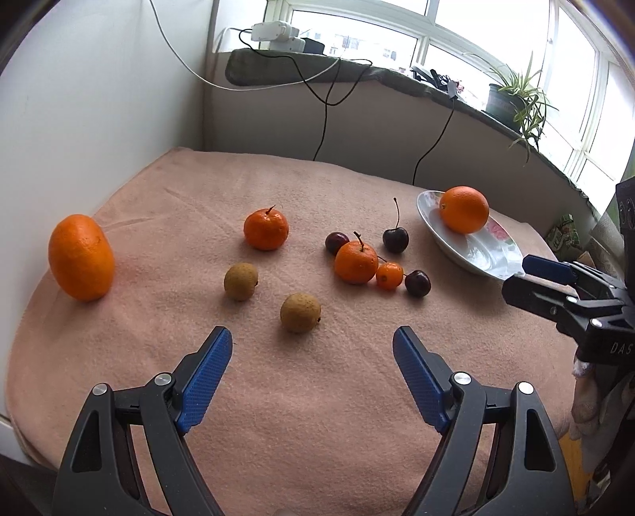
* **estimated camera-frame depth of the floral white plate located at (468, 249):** 27.7 centimeters
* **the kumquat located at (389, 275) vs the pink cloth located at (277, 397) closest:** the pink cloth
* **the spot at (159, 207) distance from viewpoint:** 23.9 centimeters
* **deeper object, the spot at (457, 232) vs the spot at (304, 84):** the spot at (304, 84)
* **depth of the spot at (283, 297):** 18.4 centimeters
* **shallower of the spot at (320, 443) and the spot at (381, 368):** the spot at (320, 443)
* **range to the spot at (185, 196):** 26.2 centimeters
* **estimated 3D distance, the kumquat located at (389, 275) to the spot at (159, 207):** 25.9 centimeters
